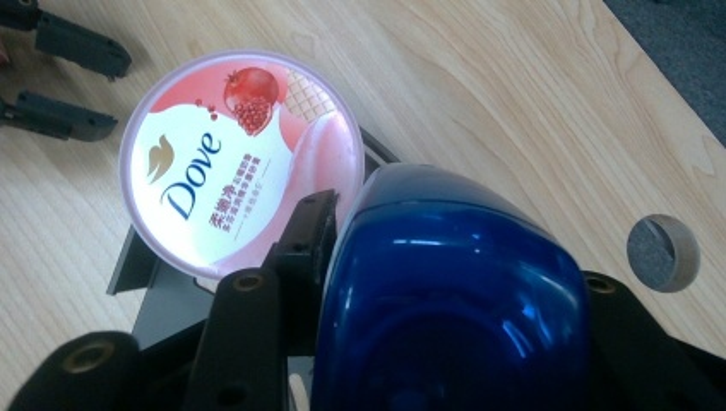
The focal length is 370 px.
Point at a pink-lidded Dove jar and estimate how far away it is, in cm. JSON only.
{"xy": [238, 161], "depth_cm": 14.7}
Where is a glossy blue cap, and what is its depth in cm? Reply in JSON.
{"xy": [449, 295], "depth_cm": 6.5}
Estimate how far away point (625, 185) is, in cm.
24.0
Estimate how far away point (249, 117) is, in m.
0.150
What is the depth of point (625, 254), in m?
0.234
